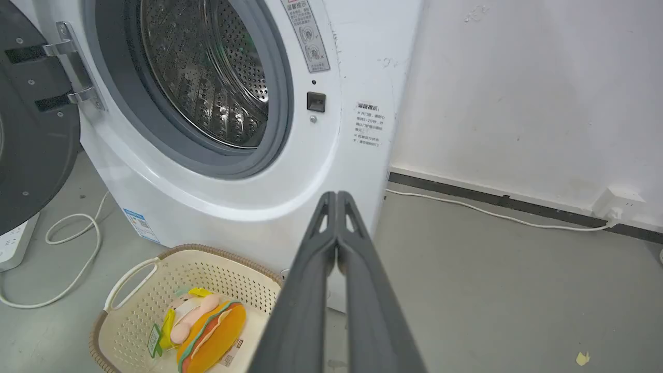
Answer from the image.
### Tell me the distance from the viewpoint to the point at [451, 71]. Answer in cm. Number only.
68

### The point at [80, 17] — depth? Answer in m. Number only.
0.35

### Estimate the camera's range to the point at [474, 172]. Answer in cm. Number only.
80

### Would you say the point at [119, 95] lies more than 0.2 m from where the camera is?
Yes.

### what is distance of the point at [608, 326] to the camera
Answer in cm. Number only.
58

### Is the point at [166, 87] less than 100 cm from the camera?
Yes.

